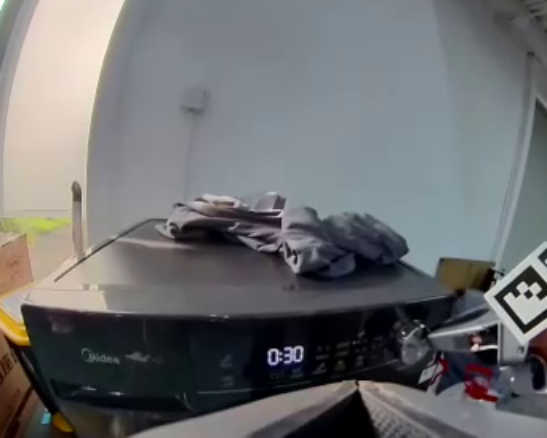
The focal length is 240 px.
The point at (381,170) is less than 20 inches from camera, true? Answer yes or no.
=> No
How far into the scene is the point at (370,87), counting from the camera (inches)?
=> The depth is 36.7 inches.
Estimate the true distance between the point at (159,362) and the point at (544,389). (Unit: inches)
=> 16.4 inches
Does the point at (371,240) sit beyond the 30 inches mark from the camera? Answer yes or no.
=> No
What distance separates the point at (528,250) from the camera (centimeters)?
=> Roughly 145.6 centimeters.
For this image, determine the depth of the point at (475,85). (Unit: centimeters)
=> Estimated at 98.8 centimeters.
